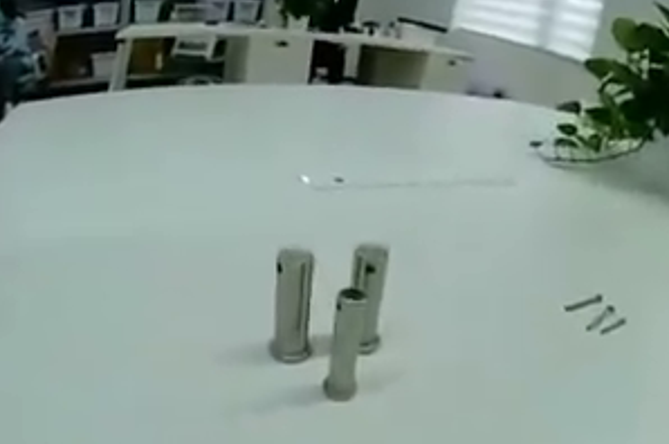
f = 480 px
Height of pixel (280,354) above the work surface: 0 mm
